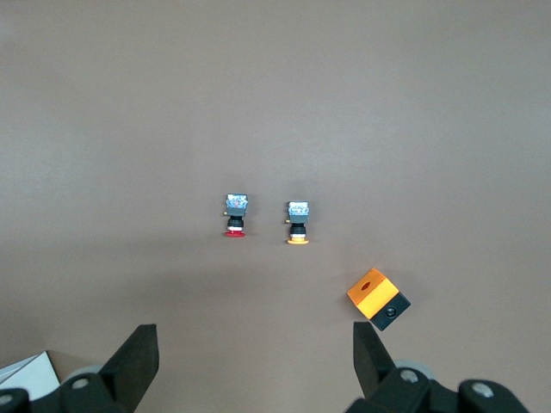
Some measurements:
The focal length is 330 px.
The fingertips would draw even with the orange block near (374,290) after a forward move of 388 mm.
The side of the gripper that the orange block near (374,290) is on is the right.
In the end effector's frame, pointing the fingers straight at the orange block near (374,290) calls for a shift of 179 mm to the right and 127 mm down.
